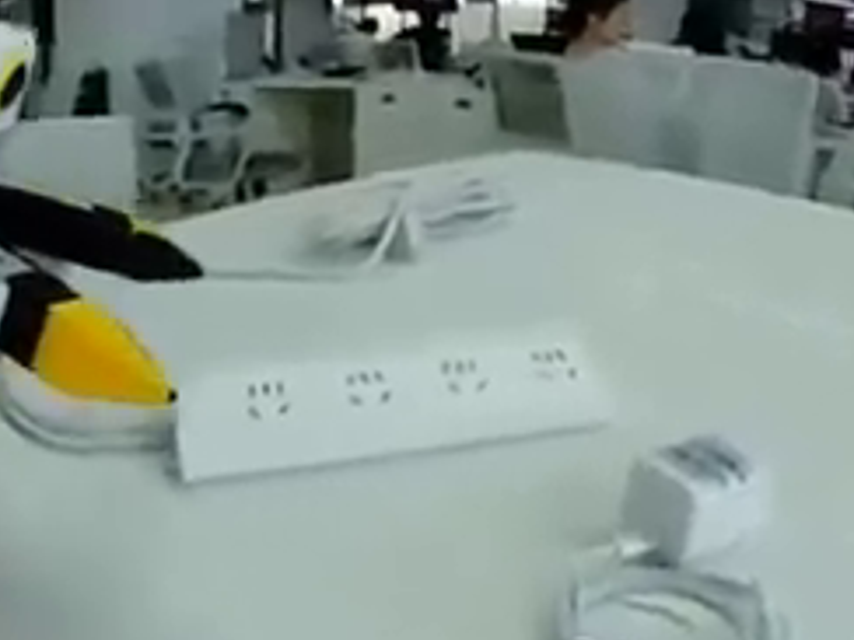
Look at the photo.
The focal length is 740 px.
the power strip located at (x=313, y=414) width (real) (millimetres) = 45
